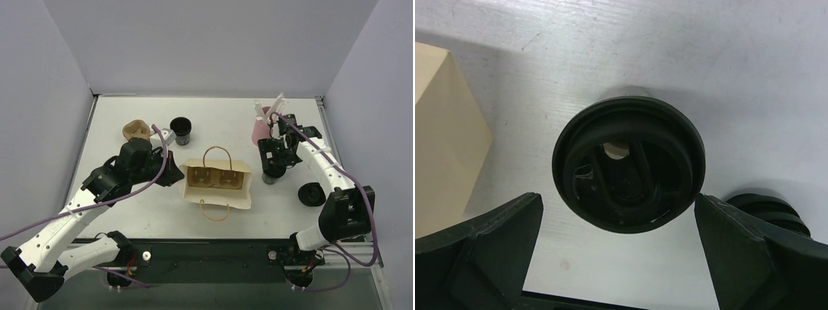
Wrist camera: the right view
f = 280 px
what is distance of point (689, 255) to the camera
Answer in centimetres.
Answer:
about 31.8 cm
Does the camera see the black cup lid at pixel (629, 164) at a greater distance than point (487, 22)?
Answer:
no
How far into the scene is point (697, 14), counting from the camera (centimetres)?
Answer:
about 20.8 cm
